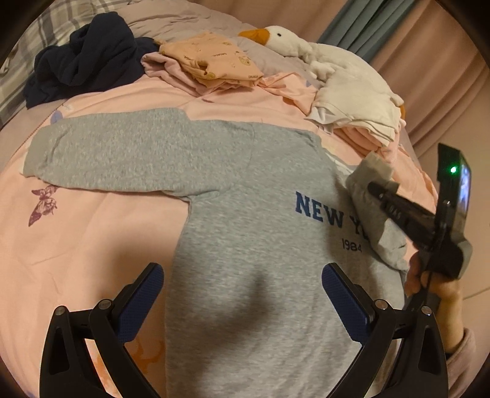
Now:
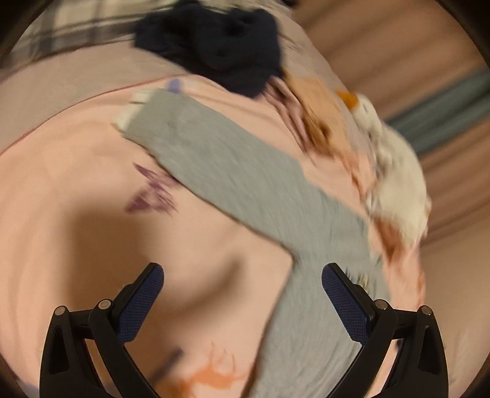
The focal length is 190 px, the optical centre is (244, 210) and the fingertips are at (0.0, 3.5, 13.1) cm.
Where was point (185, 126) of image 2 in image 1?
[57, 142]
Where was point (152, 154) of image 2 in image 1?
[39, 177]
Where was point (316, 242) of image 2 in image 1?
[222, 176]
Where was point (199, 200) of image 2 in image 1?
[71, 191]
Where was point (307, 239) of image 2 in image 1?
[203, 176]
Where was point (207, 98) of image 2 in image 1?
[82, 109]
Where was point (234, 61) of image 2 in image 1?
[89, 69]
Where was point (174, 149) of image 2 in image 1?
[51, 165]
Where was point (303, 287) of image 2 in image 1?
[205, 230]
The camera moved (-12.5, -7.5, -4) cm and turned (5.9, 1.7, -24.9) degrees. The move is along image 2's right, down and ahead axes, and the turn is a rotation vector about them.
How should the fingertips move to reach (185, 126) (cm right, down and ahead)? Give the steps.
Match in image 1: (57, 142)
Lens distortion: too large to triangulate
Depth ≈ 19.0 cm
Right of the camera ≈ -6.5 cm
Down from the camera ≈ -9.4 cm
Offset = (right, down, depth) − fingertips = (-6.5, -9.4, 19.0) − (0.0, 3.5, 13.1) = (-6.5, -12.9, 5.9) cm
Would closing now pinch that exact spot? no
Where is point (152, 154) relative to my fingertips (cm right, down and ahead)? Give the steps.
Match in image 1: (39, 177)
Lens distortion: too large to triangulate
Depth ≈ 16.3 cm
Right of the camera ≈ -8.9 cm
Down from the camera ≈ -5.5 cm
Offset = (right, down, depth) − fingertips = (-8.9, -5.5, 16.3) − (0.0, 3.5, 13.1) = (-8.9, -9.0, 3.2) cm
Would closing now pinch that exact spot? no
